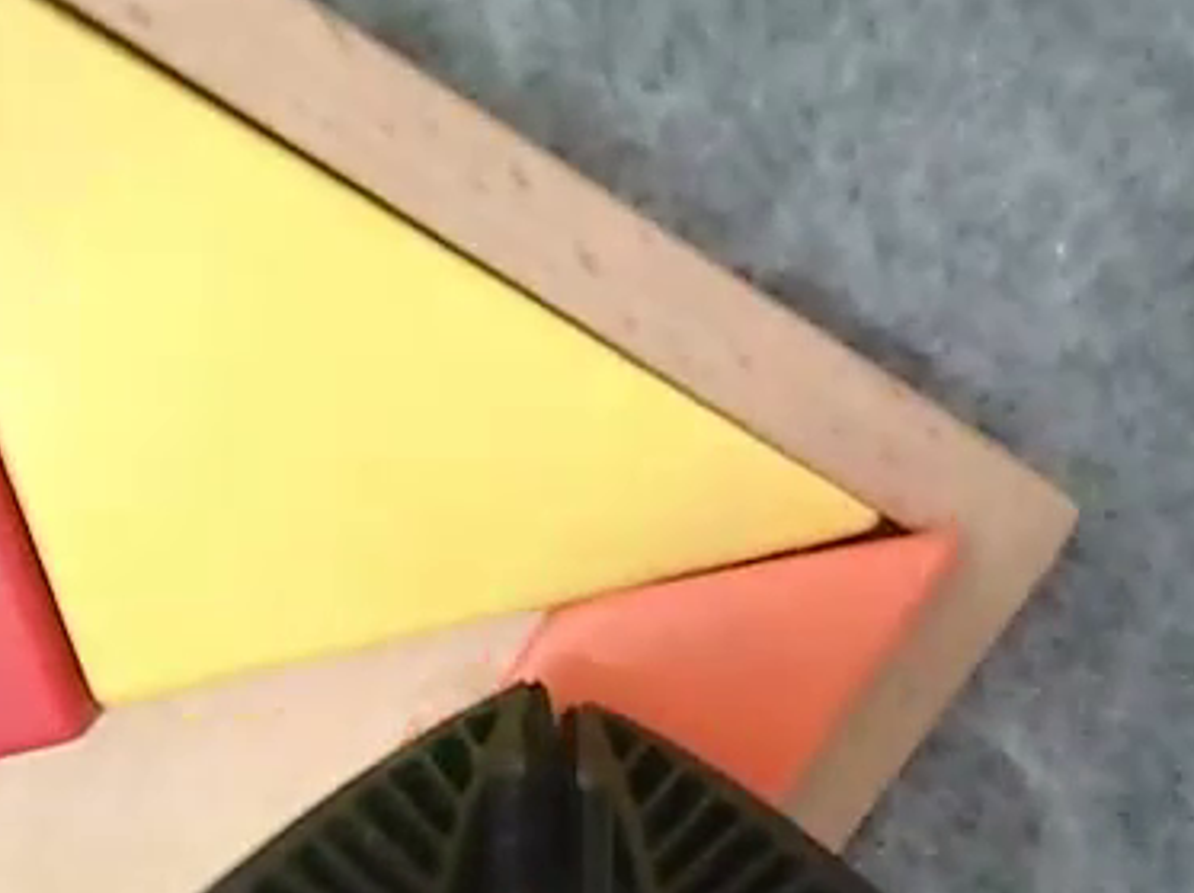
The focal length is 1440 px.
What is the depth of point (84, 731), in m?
0.126
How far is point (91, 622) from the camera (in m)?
0.121
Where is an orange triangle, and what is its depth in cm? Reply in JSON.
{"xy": [747, 667], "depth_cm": 12.4}
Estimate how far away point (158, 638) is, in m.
0.121
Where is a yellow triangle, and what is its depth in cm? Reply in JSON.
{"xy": [292, 436], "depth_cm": 11.7}
